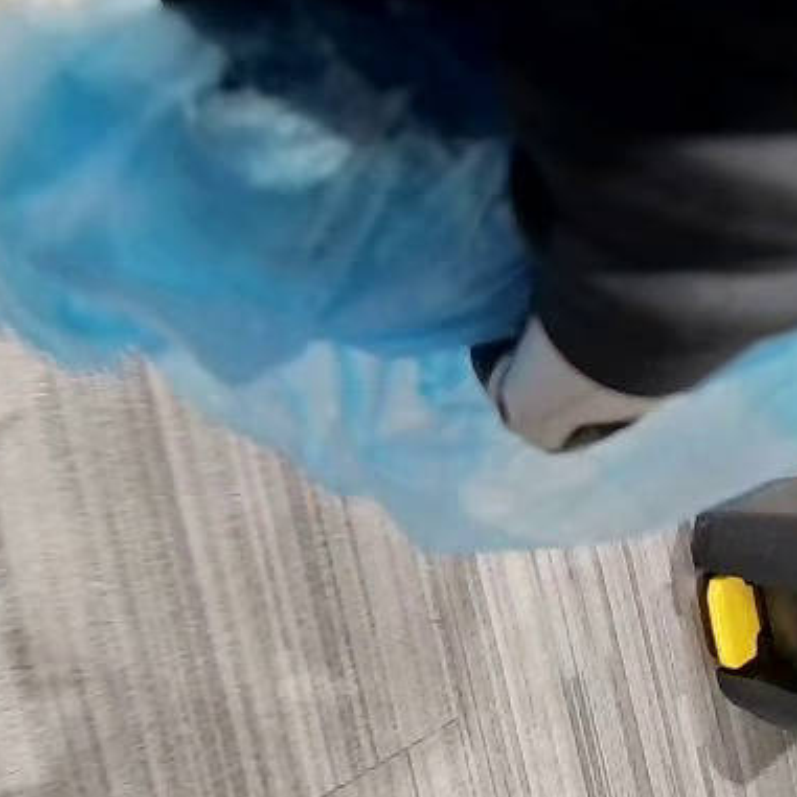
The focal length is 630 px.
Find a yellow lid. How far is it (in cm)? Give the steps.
Pixel: (731, 601)
Opposite edges: (727, 578), (741, 667)
Size in pixels = sqrt((741 - 727)**2 + (667 - 578)**2) = 90 px
True size ~ 12.8 cm
Distance = focal length * true size / size in pixels = 630 * 12.8 / 90 = 89.6 cm
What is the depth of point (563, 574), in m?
0.820
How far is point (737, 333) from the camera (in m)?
0.064
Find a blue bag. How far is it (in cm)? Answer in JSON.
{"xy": [239, 193], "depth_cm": 8.2}
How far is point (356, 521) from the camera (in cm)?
66.1
